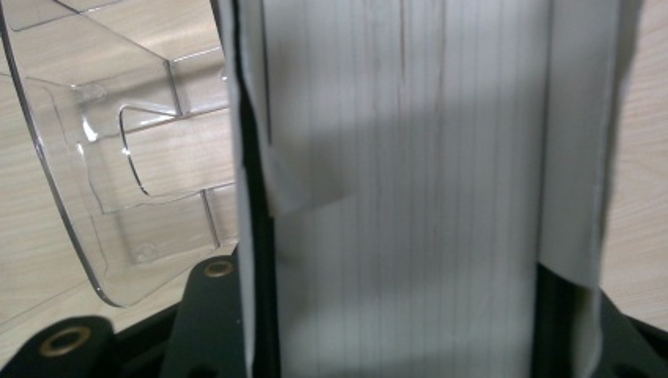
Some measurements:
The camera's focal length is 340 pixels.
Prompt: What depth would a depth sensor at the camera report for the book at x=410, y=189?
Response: It's roughly 2.3 in from the lens.

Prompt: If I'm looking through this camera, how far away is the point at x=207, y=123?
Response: Depth: 10.0 in.

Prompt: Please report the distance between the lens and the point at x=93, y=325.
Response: The camera is 2.4 in from the point at x=93, y=325.

